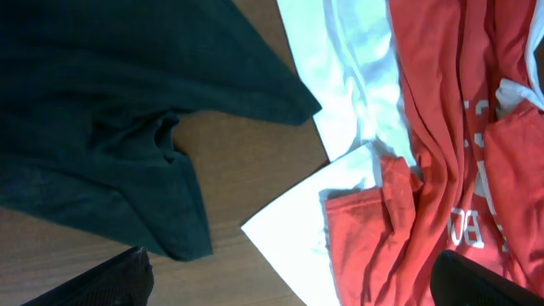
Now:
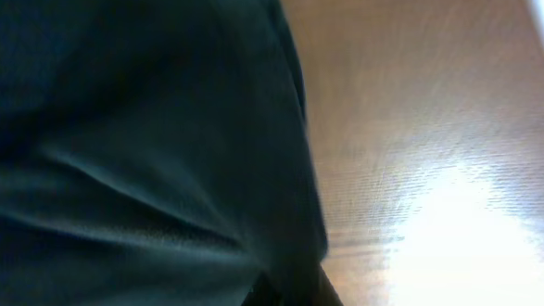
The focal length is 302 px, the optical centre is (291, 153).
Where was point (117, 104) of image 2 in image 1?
[110, 145]
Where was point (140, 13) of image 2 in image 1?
[129, 99]
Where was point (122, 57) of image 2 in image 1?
[116, 121]
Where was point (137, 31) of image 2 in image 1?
[126, 108]
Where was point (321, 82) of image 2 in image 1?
[222, 126]
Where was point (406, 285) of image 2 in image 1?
[293, 255]
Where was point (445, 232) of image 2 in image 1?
[307, 210]
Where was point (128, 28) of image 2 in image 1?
[121, 107]
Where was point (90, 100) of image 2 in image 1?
[94, 145]
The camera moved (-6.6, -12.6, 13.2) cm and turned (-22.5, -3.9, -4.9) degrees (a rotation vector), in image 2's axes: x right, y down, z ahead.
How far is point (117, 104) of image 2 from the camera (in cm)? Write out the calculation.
Match in image 1: (110, 145)
Lens distortion: small
With the camera's turn undone = (110, 145) rotated by (22.5, 3.9, 4.9) degrees = (127, 5)
Shift in y = 5 - 104 = -99 px
Pixels from centre = 5 - 153 = -148 px
Depth = (focal length * move down - pixels from centre * move ahead) / shift = (302 * (-12.6) - (-148) * 13.2) / (-99) = (-3805.2 - (-1953.6)) / (-99) = -1851.6 / (-99) = 18.7 cm
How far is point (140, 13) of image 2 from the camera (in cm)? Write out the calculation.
Match in image 1: (129, 99)
Lens distortion: small
With the camera's turn undone = (129, 99) rotated by (22.5, 3.9, 4.9) degrees = (141, -51)
Shift in y = -51 - 13 = -64 px
Pixels from centre = -51 - 153 = -204 px
Depth = (focal length * move down - pixels from centre * move ahead) / shift = (302 * (-12.6) - (-204) * 13.2) / (-64) = (-3805.2 - (-2692.8)) / (-64) = -1112.4 / (-64) = 17.4 cm
